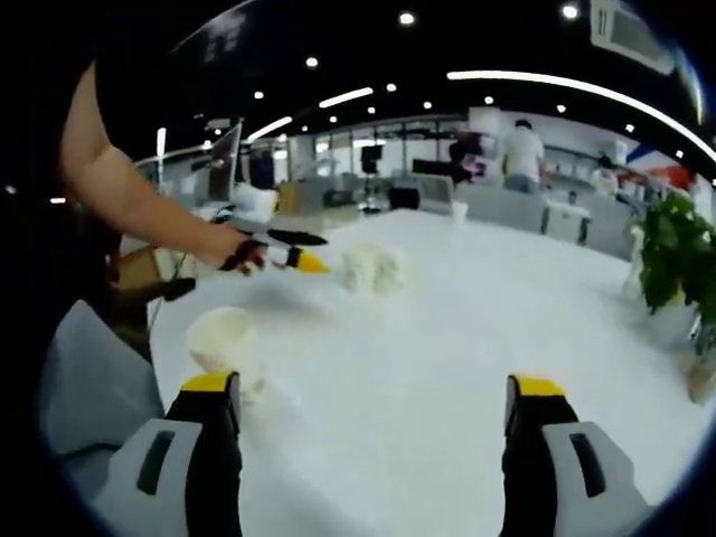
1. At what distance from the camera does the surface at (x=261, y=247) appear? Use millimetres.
Its depth is about 329 millimetres.
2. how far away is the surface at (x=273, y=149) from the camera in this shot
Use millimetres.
That's 4987 millimetres.
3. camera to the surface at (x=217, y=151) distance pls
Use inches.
I'd say 23.7 inches.
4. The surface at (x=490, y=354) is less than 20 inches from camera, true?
Yes
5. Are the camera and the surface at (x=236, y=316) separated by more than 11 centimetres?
Yes
